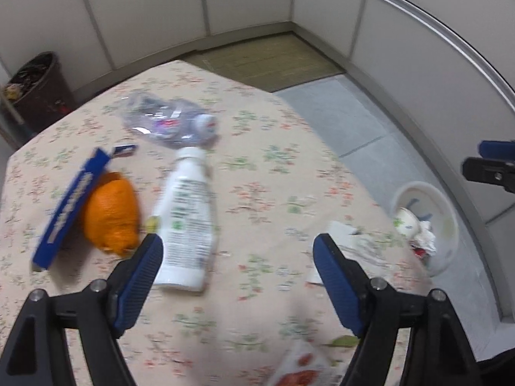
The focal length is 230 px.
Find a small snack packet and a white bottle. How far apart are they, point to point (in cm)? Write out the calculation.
Small snack packet: pixel (307, 373), depth ≈ 15.4 cm
White bottle: pixel (182, 211), depth ≈ 23.6 cm
Difference in the image plane ≈ 19.2 cm
Depth difference = 23.6 − 15.4 = 8.2 cm
Distance = √(difference in the image plane² + depth difference²) = √(19.2² + 8.2²) = 20.9 cm
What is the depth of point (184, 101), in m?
0.312
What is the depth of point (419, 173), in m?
0.556
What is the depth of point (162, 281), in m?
0.188
